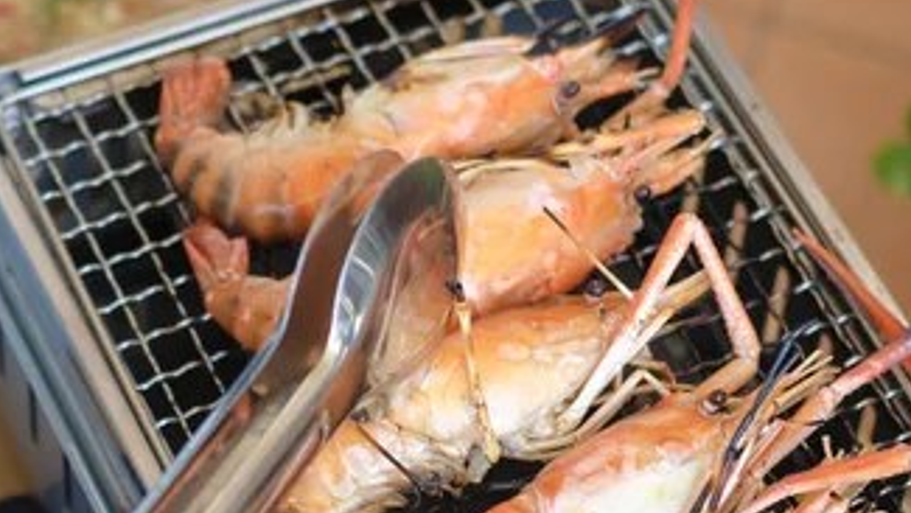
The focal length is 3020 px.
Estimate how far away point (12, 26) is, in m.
1.116
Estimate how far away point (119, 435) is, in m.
0.888
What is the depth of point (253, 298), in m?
0.906
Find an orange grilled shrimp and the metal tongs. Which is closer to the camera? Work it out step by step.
Orange grilled shrimp: at (399, 116), depth ≈ 93.8 cm
Metal tongs: at (309, 365), depth ≈ 82.5 cm
Compare the depths: 82.5 < 93.8
Closer: metal tongs
